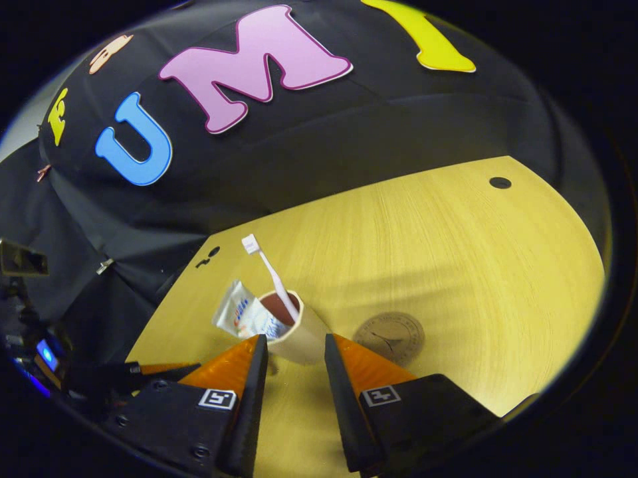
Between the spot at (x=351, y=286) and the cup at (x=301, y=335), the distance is 146 mm.
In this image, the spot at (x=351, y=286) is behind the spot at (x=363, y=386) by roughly 241 mm.
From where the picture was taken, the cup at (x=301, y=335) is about 192 mm away.
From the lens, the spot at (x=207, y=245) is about 745 mm away.
